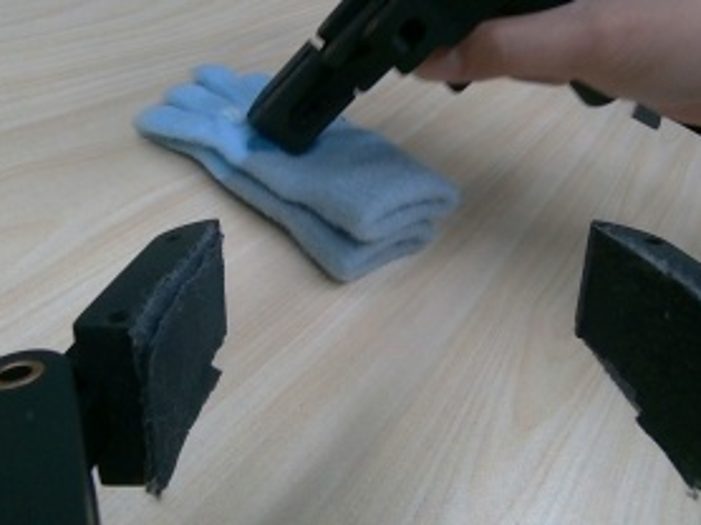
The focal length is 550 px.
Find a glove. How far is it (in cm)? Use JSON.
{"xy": [364, 188], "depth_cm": 20.3}
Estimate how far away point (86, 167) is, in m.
0.214
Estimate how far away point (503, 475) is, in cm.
16.9
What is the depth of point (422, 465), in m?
0.165
